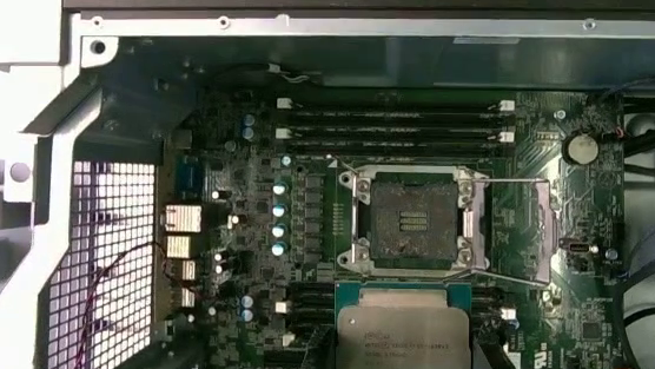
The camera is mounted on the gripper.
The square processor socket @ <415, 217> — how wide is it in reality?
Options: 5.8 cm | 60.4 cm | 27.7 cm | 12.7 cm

5.8 cm

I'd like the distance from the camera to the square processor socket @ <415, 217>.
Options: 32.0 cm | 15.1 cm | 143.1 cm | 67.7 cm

32.0 cm

